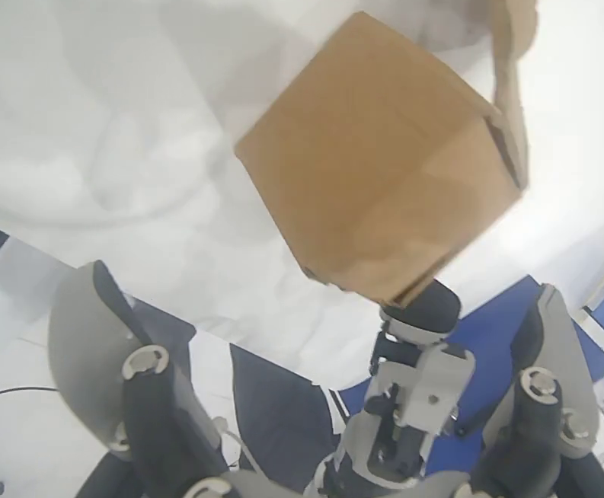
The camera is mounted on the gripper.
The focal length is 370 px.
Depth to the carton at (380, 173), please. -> approximately 0.124 metres
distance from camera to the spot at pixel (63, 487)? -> approximately 1.867 metres
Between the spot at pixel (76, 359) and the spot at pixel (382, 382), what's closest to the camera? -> the spot at pixel (76, 359)
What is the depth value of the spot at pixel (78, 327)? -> approximately 0.092 metres
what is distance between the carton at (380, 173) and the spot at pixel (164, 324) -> approximately 0.809 metres
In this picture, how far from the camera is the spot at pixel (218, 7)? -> approximately 0.135 metres
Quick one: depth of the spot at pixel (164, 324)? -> approximately 0.837 metres
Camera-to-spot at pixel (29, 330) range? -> approximately 1.084 metres
